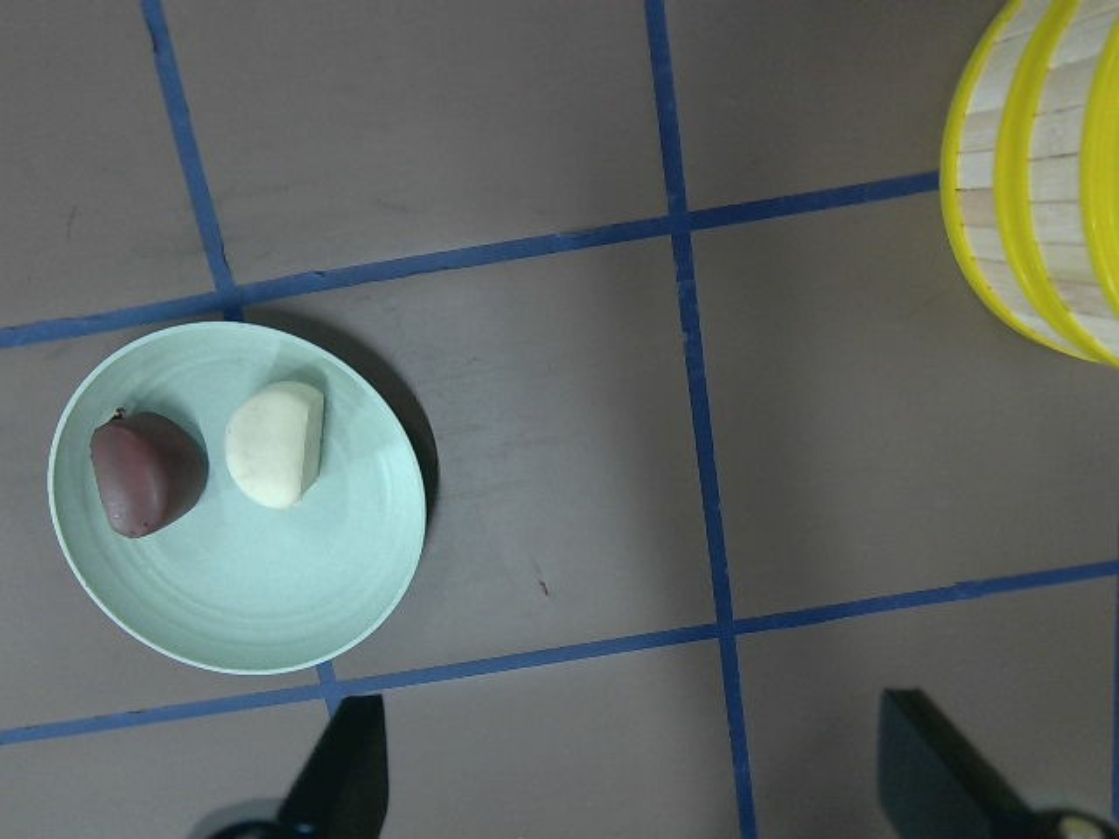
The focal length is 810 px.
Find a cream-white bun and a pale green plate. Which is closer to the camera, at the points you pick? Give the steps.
Cream-white bun: pixel (277, 446), depth ≈ 40.5 cm
Pale green plate: pixel (263, 593), depth ≈ 46.4 cm
Compare the depths: 40.5 < 46.4
Answer: cream-white bun
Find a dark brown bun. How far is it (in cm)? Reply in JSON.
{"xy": [139, 478], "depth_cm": 40.9}
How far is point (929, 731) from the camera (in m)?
0.128
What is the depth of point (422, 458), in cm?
45.1
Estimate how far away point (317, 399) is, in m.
0.422
